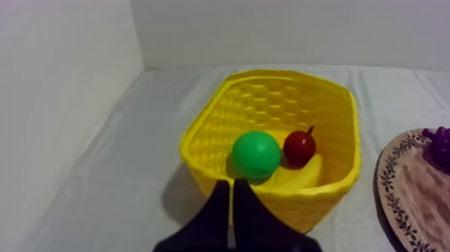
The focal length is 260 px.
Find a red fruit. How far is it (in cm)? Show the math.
Position in the image: (298, 147)
Opposite edges: (297, 130), (301, 166)
Span in pixels = sqrt((301 - 297)**2 + (166 - 130)**2) = 36 px
Physical span ~ 5.1 cm
Distance = focal length * physical span / span in pixels = 260 * 5.1 / 36 = 36.8 cm
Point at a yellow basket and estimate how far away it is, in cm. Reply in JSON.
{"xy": [275, 102], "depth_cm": 40.5}
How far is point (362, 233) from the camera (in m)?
0.263
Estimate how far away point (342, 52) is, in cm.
58.4
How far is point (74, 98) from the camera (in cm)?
43.7
